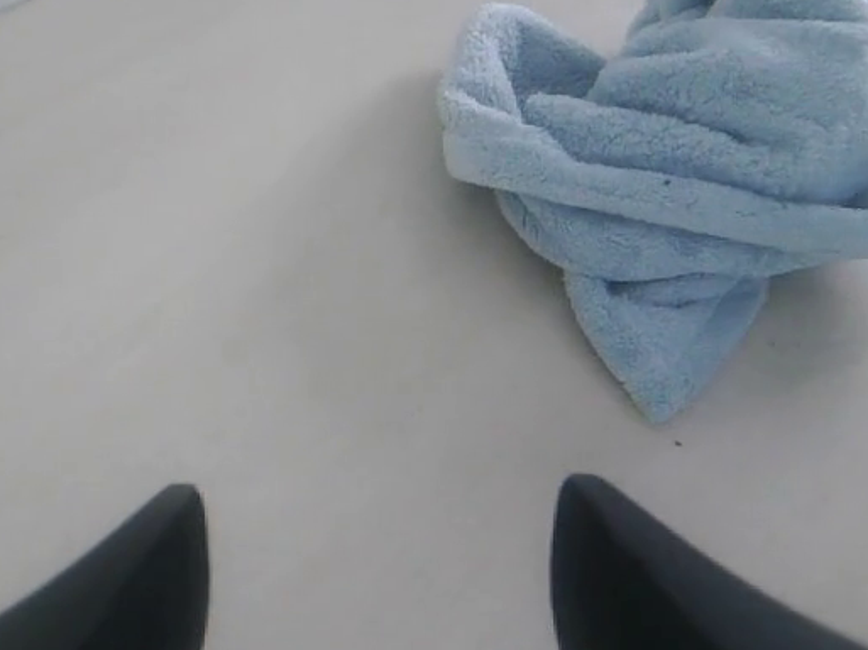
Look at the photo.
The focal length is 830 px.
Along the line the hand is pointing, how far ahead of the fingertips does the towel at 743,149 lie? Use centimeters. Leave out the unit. 20.9
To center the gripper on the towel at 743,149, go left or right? right
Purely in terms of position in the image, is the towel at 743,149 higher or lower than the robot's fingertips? higher
